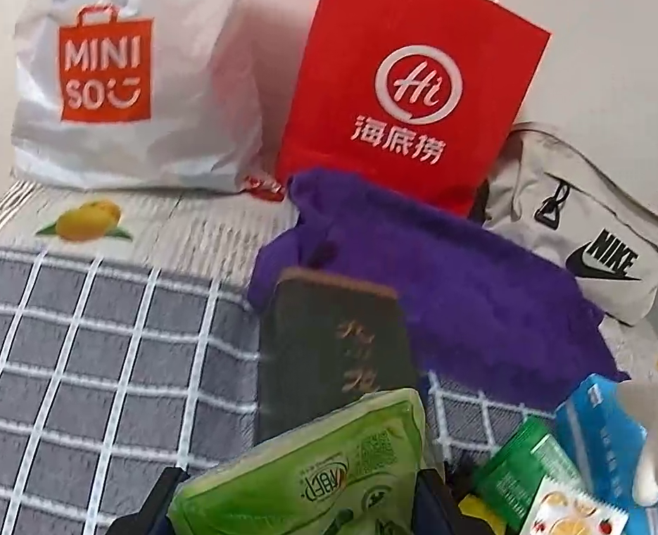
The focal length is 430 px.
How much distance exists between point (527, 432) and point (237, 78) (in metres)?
0.357

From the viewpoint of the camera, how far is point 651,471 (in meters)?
0.139

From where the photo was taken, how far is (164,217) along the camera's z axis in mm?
368

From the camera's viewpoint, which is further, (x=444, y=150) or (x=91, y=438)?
(x=444, y=150)

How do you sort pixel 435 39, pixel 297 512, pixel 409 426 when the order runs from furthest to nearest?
pixel 435 39 → pixel 409 426 → pixel 297 512

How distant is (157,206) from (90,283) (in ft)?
0.457

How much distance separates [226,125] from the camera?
1.216ft

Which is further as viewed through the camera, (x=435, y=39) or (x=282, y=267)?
(x=435, y=39)

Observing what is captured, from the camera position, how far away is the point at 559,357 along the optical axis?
0.377 meters

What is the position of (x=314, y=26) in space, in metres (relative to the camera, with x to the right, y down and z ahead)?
(-0.009, -0.237, 0.373)

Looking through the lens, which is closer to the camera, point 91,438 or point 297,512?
point 297,512

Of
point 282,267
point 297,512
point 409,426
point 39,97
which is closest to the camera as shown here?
point 297,512

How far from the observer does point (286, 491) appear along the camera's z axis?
8.7 cm

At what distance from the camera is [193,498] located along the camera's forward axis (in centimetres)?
8.0

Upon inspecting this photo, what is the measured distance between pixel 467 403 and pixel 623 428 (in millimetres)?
129

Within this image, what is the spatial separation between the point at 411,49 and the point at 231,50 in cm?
16.8

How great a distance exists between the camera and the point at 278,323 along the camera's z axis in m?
0.225

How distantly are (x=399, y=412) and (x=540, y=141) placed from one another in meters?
0.479

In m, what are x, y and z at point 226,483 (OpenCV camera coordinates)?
(-0.022, 0.047, 0.084)

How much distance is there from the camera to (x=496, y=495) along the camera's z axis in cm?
20.8

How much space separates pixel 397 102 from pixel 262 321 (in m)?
0.273

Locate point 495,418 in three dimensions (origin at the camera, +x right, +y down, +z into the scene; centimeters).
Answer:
(12.8, 10.8, 29.5)

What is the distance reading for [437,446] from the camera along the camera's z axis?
259 millimetres
